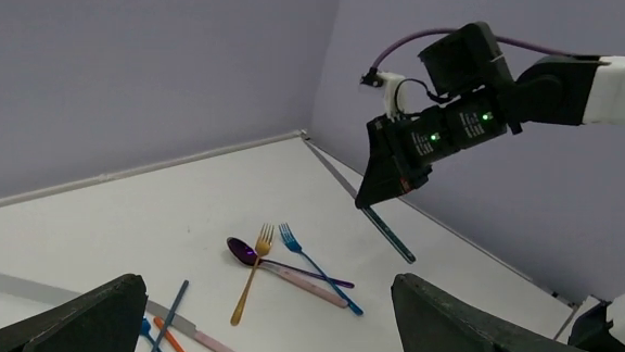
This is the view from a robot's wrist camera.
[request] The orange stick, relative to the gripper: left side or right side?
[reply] left
